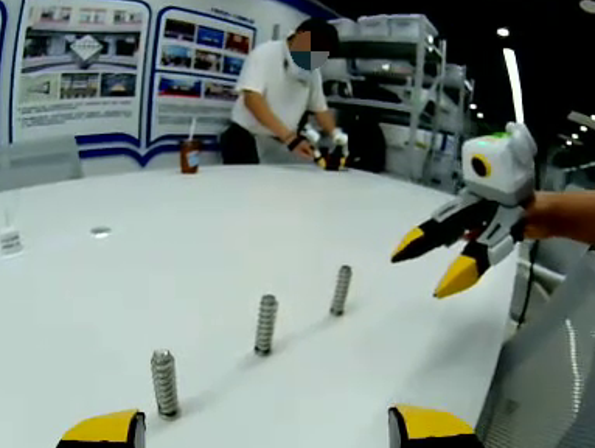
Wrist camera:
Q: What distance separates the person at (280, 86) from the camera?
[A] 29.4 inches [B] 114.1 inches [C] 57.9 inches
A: C
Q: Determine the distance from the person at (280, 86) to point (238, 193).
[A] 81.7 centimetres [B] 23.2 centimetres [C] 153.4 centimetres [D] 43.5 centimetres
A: A
